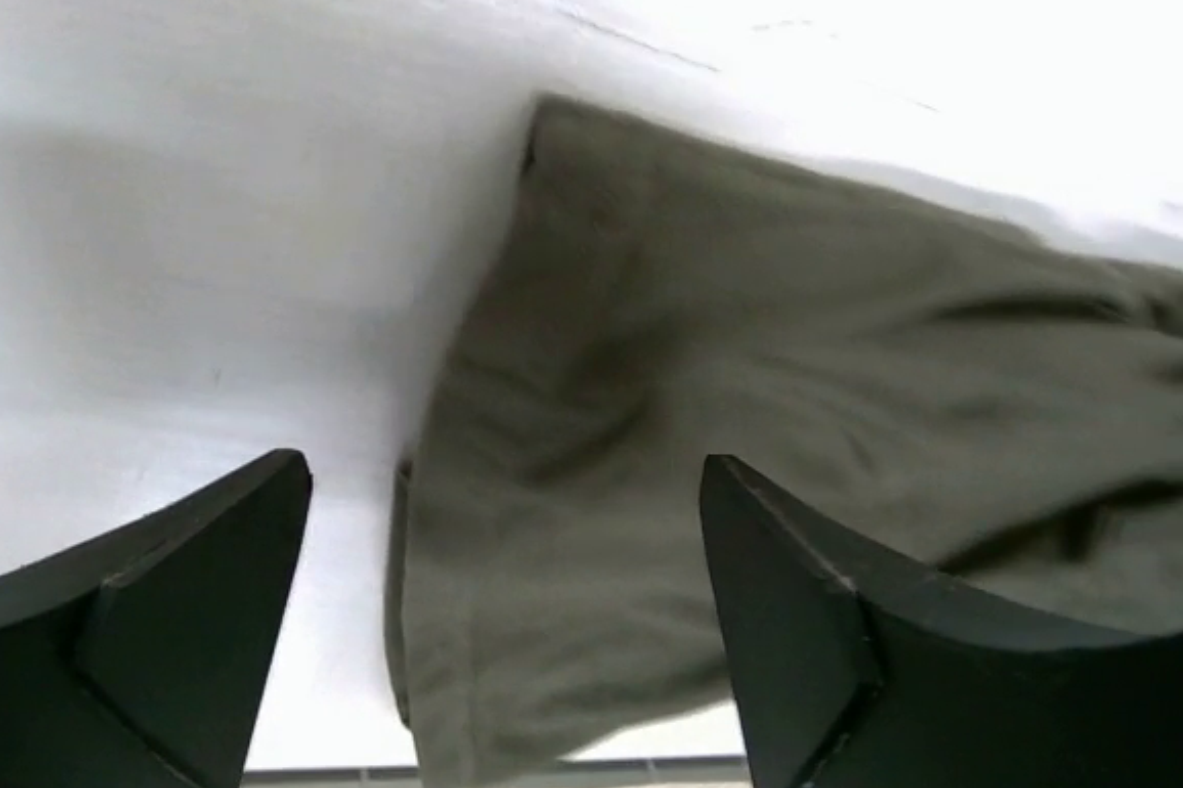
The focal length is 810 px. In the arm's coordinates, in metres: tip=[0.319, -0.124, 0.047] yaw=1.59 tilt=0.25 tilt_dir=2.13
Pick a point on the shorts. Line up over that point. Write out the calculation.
Shorts: pixel (750, 434)
Where the gripper would land: (474, 361)
Offset right in the image ≈ 0.065 m
Offset up in the image ≈ -0.030 m
Image right, in the arm's axes = (cos(yaw), sin(yaw)) = (cos(1.59), sin(1.59)) = (-0.019, 1.000)
Image up, in the arm's axes = (-sin(yaw), cos(yaw)) = (-1.000, -0.019)
Move = offset right × image right + offset up × image up = 0.065 × (-0.019, 1.000) + (-0.030) × (-1.000, -0.019) = (0.029, 0.066) m
New position = tip + move = (0.319, -0.124) + (0.029, 0.066) = (0.348, -0.058) m
Length of the move = √(0.029² + 0.066²) = 0.072 m
Lined up to begin with (within 0.02 m)? 0.072 ≥ 0.02, so no
